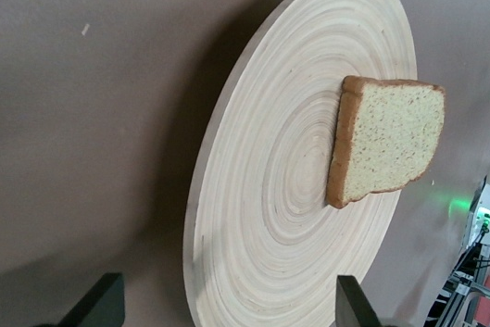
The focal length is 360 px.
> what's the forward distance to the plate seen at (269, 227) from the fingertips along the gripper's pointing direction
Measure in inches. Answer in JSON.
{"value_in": 3.9}
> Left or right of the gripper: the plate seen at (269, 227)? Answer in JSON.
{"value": "right"}
